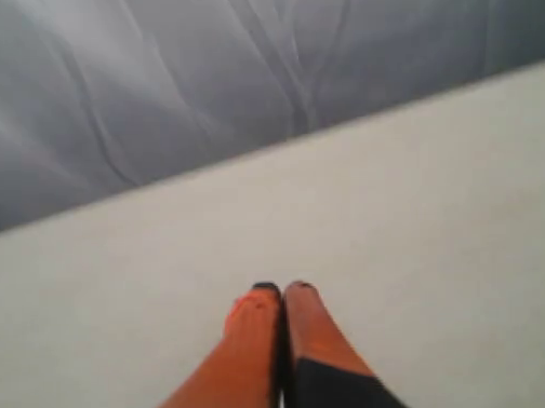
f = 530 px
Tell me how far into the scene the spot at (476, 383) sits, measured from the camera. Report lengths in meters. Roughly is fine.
0.38
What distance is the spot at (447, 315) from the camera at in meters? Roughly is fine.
0.42
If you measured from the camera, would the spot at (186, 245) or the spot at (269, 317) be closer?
spot at (269, 317)
